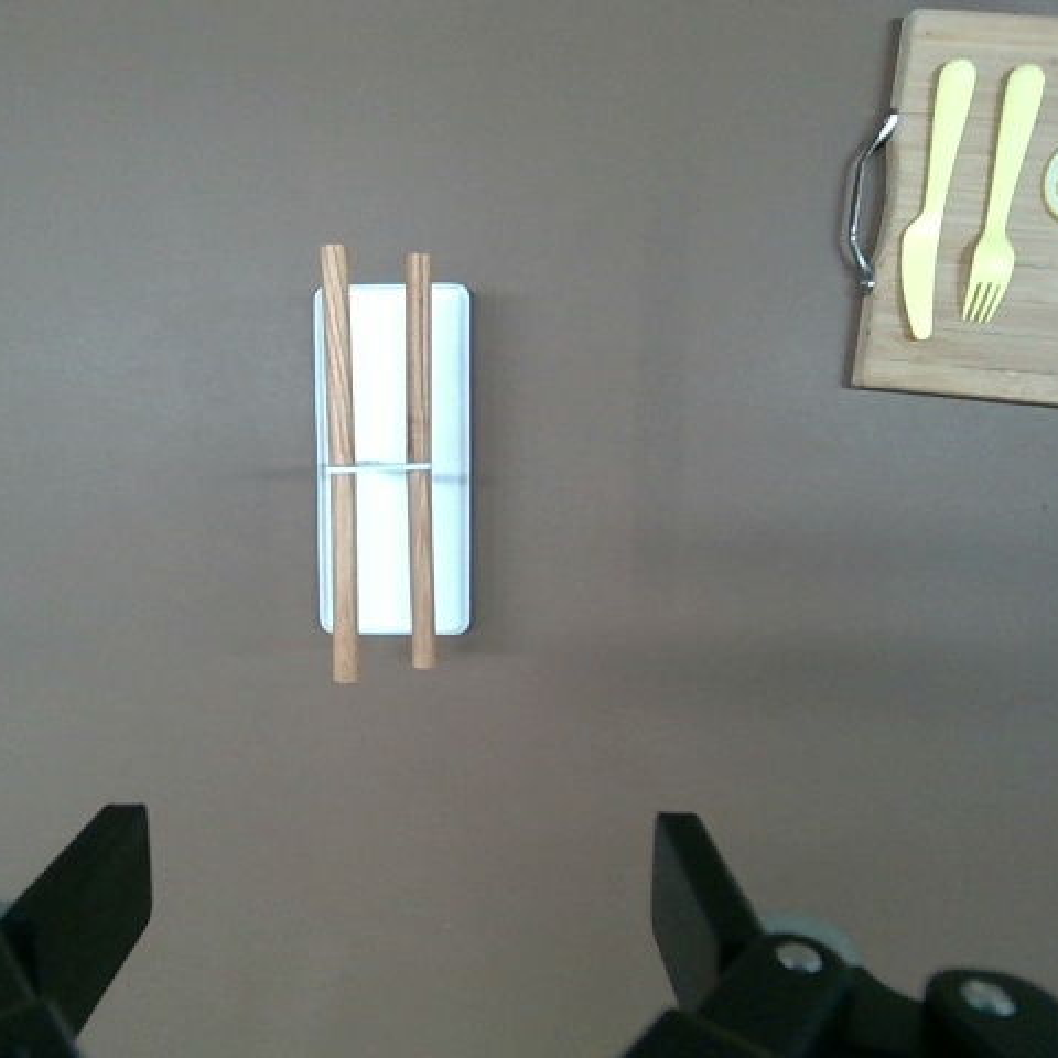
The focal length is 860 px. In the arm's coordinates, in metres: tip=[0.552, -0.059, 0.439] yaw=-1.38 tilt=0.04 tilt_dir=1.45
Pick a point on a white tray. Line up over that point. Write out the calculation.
White tray: pixel (378, 303)
Going straight down, the gripper lands at: (465, 581)
Error right in the picture ≈ -0.052 m
Error up in the picture ≈ 0.186 m
Picture right, in the arm's axes = (cos(yaw), sin(yaw)) = (cos(-1.38), sin(-1.38)) = (0.190, -0.982)
Picture up, in the arm's axes = (-sin(yaw), cos(yaw)) = (0.982, 0.190)
Move = error right × picture right + error up × picture up = -0.052 × (0.190, -0.982) + 0.186 × (0.982, 0.190) = (0.173, 0.086) m
New position = tip + move = (0.552, -0.059) + (0.173, 0.086) = (0.725, 0.027) m
Length of the move = √(0.173² + 0.086²) = 0.193 m
Lined up before moving (within 0.02 m)? 0.193 ≥ 0.02, so no
